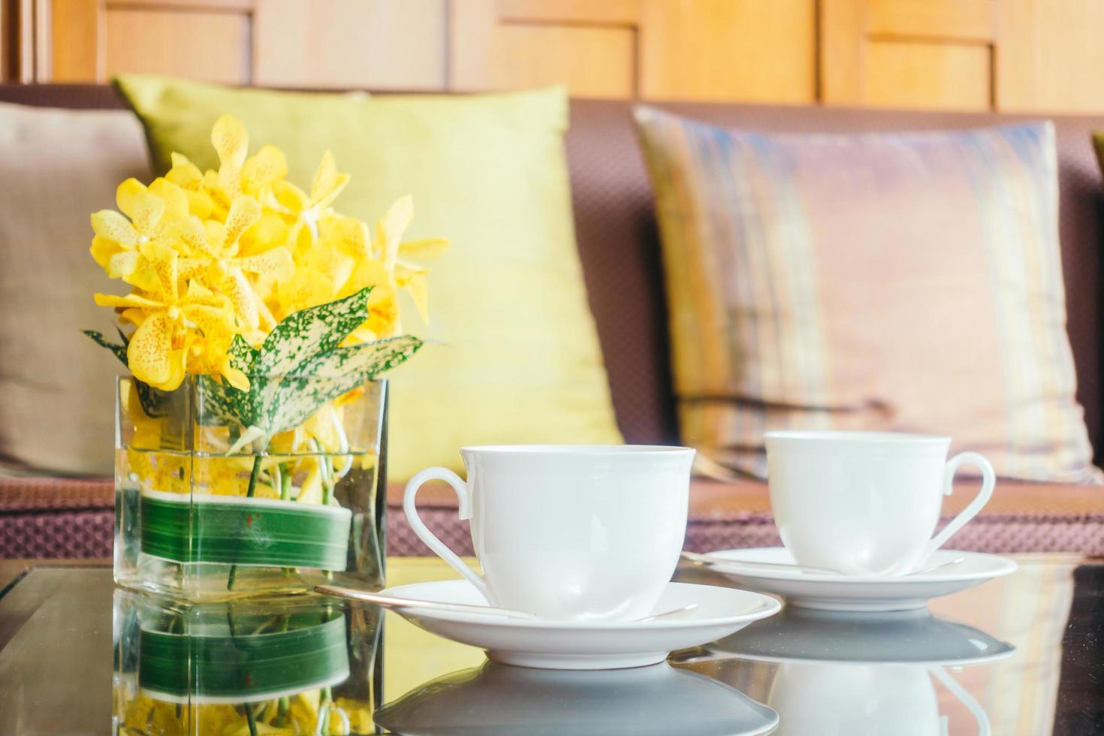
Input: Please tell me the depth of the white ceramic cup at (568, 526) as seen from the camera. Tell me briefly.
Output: Somewhere near 70.4 centimetres.
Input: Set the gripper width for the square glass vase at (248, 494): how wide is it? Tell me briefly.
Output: Looks like 9.6 centimetres.
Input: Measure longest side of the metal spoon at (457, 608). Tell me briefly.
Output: It's 14.1 centimetres long.
